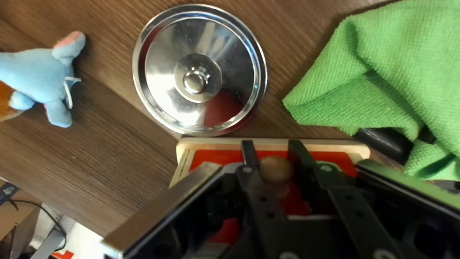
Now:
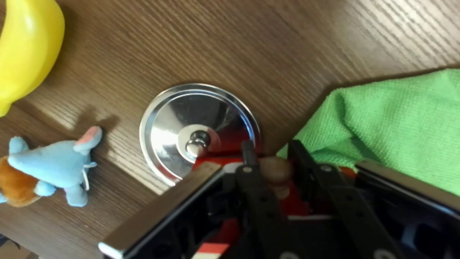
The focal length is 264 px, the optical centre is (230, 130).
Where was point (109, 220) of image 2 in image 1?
[98, 150]
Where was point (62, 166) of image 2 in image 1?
[40, 73]
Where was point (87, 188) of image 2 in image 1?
[70, 106]
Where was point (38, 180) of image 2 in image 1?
[13, 91]
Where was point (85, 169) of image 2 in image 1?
[67, 82]
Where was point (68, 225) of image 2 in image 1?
[54, 156]
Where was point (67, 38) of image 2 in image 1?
out of view
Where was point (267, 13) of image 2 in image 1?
out of view
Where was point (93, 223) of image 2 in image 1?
[81, 154]
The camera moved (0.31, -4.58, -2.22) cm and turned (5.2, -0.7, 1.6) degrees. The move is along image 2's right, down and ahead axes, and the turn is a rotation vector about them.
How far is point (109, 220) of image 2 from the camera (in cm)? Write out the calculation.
Match in image 1: (98, 150)
Lens distortion: small
Without the rotation = (98, 150) rotated by (-5.2, 0.7, -1.6) degrees = (101, 178)
Shift in y = 178 - 220 = -42 px
Pixels from centre = 178 - 130 = 48 px
Depth = (focal length * move down - pixels from centre * move ahead) / shift = (264 * (-4.58) - 48 * (-2.22)) / (-42) = (-1209.12 - (-106.56)) / (-42) = -1102.56 / (-42) = 26.3 cm
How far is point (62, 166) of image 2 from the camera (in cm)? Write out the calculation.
Match in image 1: (40, 73)
Lens distortion: small
Without the rotation = (40, 73) rotated by (-5.2, 0.7, -1.6) degrees = (46, 103)
Shift in y = 103 - 166 = -63 px
Pixels from centre = 103 - 130 = -27 px
Depth = (focal length * move down - pixels from centre * move ahead) / shift = (264 * (-4.58) - (-27) * (-2.22)) / (-63) = (-1209.12 - 59.94) / (-63) = -1269.06 / (-63) = 20.1 cm
